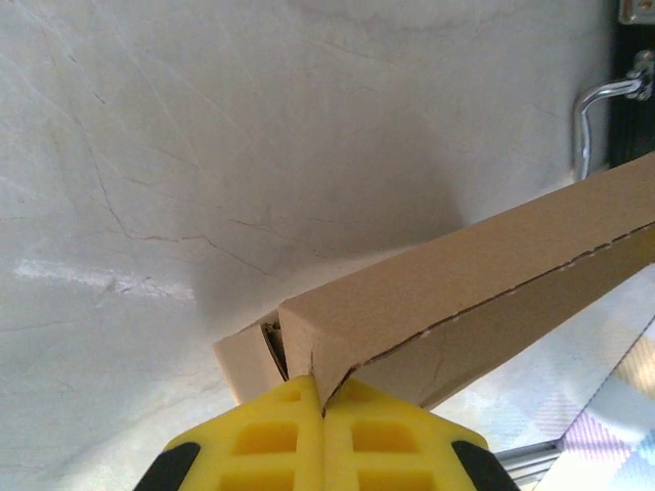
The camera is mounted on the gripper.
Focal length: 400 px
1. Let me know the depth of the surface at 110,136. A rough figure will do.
16 centimetres
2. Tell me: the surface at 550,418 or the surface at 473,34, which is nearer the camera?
the surface at 473,34
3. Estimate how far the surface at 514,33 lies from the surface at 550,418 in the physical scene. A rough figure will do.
60 centimetres
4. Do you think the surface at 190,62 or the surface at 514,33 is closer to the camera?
the surface at 190,62
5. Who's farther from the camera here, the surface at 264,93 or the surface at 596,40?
the surface at 596,40
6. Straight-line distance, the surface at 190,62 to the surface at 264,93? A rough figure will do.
3 centimetres
